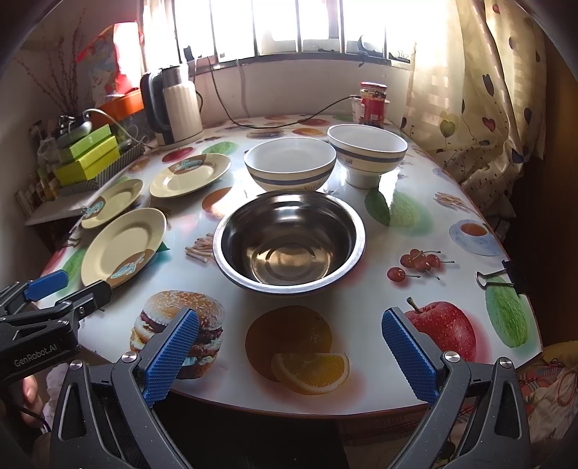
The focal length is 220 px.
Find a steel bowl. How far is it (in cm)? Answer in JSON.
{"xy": [289, 240], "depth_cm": 22.5}
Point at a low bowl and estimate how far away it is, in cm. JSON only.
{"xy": [289, 164], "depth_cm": 28.2}
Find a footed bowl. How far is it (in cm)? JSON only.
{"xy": [367, 152], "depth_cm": 22.8}
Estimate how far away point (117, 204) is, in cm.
31.7
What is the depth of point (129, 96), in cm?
44.7
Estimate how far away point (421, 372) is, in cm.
6.3
